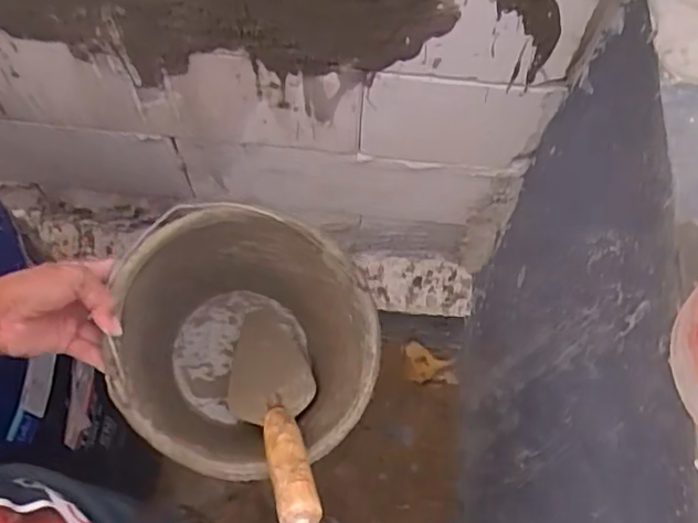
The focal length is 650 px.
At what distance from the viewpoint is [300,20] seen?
77.0 centimetres

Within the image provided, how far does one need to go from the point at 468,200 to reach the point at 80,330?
0.695 meters

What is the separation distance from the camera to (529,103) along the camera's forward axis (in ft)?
2.819

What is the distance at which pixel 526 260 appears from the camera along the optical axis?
982 mm

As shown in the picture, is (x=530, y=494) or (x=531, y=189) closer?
(x=530, y=494)

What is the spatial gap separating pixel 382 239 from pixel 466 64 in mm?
502

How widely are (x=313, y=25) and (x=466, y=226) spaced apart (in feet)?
1.738

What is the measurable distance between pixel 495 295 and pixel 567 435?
0.409m

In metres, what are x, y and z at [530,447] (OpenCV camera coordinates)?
(0.258, 0.264, 0.900)

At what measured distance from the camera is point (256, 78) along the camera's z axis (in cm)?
88.1

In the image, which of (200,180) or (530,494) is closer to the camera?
(530,494)

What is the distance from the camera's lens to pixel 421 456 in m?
1.401

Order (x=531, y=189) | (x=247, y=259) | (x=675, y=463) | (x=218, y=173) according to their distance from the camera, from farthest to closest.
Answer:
(x=218, y=173)
(x=531, y=189)
(x=247, y=259)
(x=675, y=463)

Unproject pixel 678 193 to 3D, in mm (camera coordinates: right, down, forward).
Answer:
(286, -59, 538)

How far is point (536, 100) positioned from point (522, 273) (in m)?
0.273

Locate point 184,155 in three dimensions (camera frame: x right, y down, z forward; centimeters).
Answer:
(-26.4, -17.3, 107.1)

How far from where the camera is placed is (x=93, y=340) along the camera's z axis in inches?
23.75

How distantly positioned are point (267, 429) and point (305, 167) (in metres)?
0.568

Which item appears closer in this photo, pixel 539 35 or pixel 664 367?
pixel 664 367

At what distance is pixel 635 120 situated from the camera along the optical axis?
2.054ft

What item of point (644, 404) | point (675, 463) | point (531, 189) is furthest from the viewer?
point (531, 189)

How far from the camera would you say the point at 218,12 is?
2.540ft

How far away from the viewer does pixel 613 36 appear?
2.249 ft
